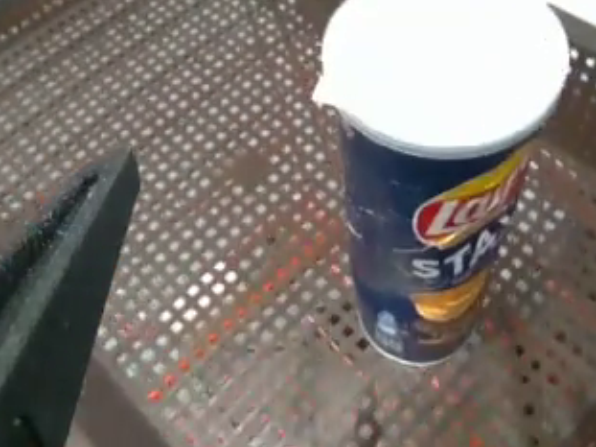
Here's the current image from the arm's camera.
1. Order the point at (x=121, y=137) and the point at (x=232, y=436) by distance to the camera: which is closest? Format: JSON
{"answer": "point at (x=232, y=436)"}
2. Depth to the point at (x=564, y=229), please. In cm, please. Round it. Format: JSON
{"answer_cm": 38}
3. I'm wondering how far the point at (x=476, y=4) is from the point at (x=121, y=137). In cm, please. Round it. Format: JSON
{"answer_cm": 31}
